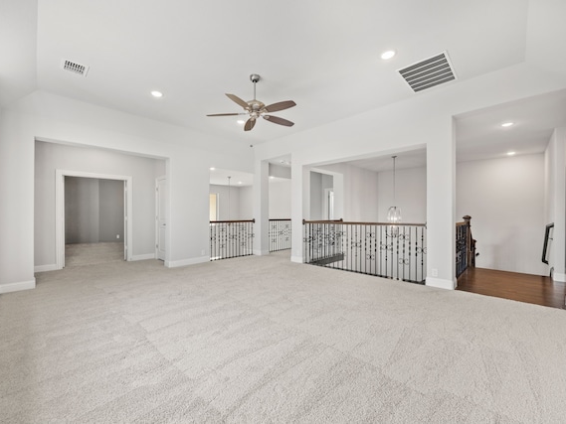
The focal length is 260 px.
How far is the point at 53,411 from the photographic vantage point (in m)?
1.50

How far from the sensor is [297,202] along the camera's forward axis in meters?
6.34

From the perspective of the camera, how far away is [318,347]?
2252mm

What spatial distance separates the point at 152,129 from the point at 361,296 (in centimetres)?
514

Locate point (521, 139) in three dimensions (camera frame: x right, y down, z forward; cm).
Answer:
(511, -156, 557)

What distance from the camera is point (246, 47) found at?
2.99 m

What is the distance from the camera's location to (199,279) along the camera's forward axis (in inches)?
180

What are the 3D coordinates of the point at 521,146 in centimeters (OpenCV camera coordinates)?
(559, -154, 610)

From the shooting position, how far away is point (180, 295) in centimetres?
367

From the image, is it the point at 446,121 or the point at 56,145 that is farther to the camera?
the point at 56,145

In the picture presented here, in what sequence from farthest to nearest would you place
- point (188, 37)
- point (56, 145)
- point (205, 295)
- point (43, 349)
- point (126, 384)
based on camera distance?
point (56, 145), point (205, 295), point (188, 37), point (43, 349), point (126, 384)

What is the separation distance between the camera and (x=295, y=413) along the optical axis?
1.50 m

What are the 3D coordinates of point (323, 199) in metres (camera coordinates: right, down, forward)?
(1.66, -0.54, 10.60)

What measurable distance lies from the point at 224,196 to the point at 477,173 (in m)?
10.1

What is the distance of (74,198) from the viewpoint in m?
8.15

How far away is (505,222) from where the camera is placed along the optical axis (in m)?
7.18

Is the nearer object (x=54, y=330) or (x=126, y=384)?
(x=126, y=384)

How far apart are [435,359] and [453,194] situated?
292cm

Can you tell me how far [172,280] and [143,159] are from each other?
387 centimetres

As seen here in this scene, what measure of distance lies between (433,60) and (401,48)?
573 millimetres

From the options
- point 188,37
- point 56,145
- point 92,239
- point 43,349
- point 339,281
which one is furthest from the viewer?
point 92,239

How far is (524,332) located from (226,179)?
954 centimetres
